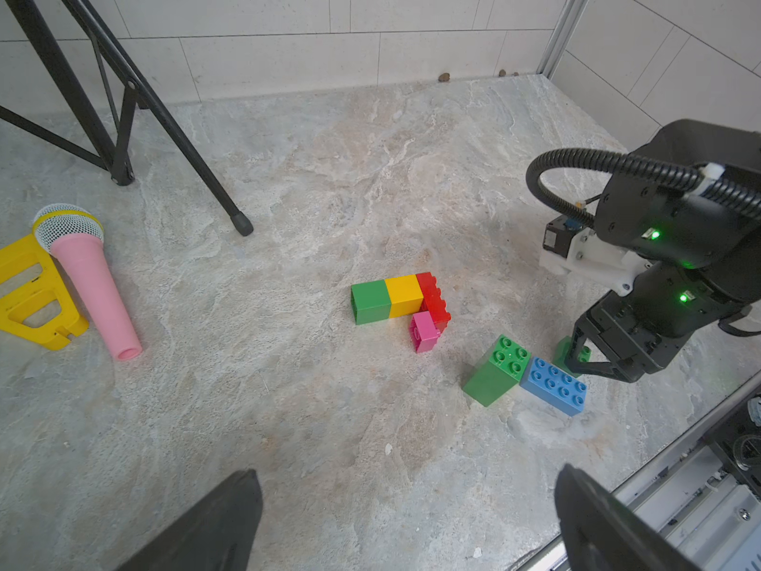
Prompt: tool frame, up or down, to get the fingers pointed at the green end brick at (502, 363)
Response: down

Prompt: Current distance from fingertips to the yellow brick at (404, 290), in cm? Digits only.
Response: 26.6

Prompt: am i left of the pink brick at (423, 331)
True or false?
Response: true

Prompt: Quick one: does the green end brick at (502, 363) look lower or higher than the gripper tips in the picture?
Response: higher

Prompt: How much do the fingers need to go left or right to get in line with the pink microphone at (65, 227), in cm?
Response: left: 33.5

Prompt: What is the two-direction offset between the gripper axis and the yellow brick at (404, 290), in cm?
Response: left: 0.5, down: 6.3

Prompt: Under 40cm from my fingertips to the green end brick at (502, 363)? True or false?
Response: true

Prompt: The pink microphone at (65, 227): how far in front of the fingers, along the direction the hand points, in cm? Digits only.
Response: 24.6

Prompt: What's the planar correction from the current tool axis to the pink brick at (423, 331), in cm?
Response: right: 1.5, down: 9.0

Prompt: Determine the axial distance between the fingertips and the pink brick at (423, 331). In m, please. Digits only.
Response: 0.220

